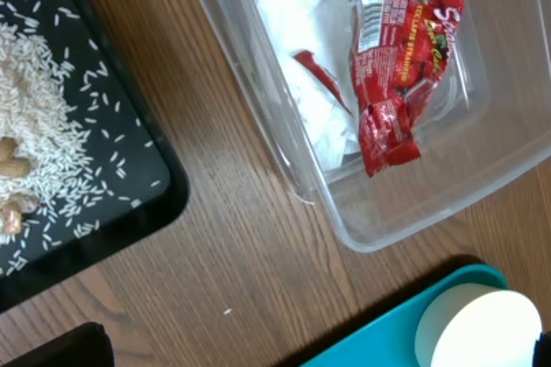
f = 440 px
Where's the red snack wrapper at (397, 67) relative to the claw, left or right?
right

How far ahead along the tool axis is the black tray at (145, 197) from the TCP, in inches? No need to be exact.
8 inches

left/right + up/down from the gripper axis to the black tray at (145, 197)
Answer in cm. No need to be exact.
left: 12 centimetres and down: 6 centimetres

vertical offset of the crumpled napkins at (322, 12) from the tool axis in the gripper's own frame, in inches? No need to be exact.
up: 2 inches

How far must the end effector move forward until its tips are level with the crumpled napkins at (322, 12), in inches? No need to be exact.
9 inches

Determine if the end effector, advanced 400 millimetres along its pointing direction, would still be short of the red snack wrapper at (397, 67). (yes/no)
no

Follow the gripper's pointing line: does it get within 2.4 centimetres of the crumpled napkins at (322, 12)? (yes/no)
no

